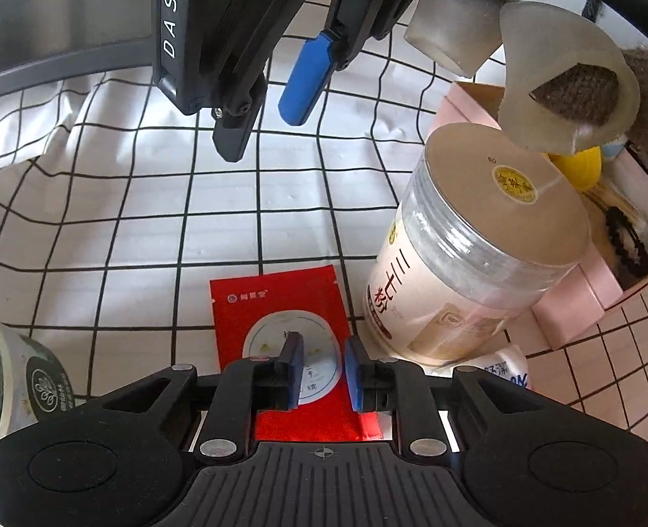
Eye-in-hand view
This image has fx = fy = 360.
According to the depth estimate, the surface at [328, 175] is 24.6 cm from the camera.
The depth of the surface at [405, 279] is 13.5 cm.
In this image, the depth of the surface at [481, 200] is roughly 10.4 cm.
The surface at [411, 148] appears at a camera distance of 27.8 cm.
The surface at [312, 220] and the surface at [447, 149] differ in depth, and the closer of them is the surface at [447, 149].
